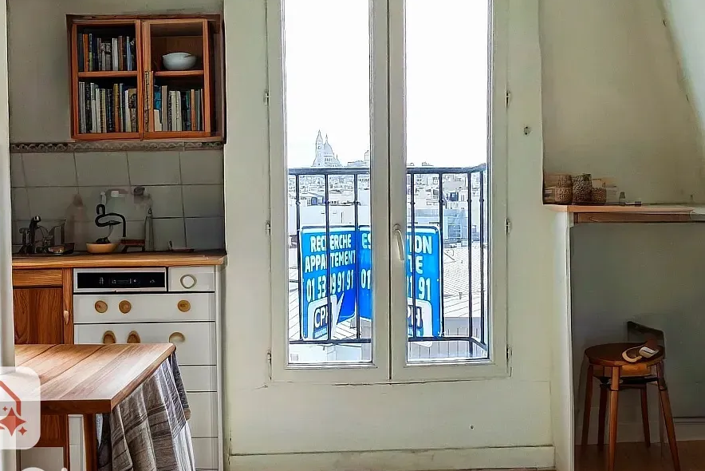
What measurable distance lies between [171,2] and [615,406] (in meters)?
2.70

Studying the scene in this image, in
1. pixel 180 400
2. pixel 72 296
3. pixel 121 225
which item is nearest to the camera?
pixel 180 400

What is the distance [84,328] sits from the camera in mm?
2862

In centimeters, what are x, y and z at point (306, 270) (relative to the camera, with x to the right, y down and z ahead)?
(-20, 15, 303)

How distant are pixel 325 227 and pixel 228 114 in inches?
25.5

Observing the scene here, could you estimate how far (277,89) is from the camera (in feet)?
9.67

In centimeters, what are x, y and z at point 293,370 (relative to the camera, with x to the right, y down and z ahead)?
(-26, 60, 301)

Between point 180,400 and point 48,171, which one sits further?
point 48,171

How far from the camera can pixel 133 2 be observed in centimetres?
324

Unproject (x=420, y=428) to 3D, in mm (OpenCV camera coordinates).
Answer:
(305, 861, 3061)

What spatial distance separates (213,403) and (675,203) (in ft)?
7.71

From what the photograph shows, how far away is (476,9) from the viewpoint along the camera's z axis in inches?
118

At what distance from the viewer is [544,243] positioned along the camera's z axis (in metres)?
3.06

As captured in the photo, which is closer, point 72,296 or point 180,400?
point 180,400

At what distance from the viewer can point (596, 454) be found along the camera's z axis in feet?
10.5

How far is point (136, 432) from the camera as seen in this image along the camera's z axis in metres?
1.73

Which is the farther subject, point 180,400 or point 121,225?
point 121,225

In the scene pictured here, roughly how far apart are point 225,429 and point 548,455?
1.45m

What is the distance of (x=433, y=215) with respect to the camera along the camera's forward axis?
120 inches

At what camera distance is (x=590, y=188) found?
3.04 metres

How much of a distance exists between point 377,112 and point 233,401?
142cm

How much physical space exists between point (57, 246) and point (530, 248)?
2181 mm

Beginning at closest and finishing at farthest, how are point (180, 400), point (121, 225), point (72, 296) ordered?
point (180, 400) < point (72, 296) < point (121, 225)
